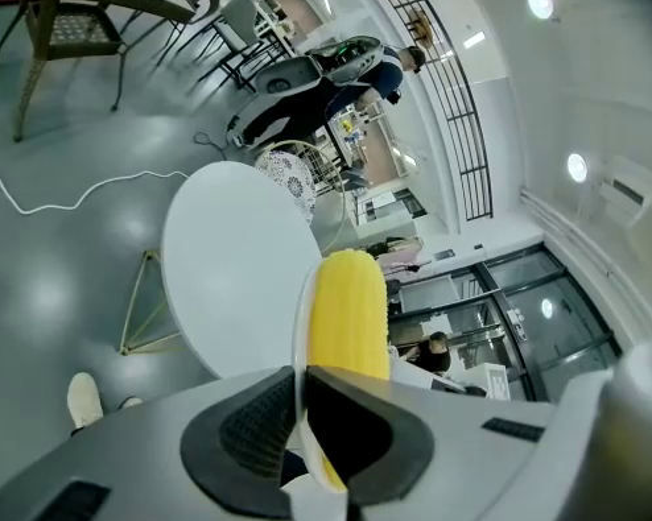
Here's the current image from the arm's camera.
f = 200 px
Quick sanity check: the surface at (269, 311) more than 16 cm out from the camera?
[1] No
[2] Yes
[2] Yes

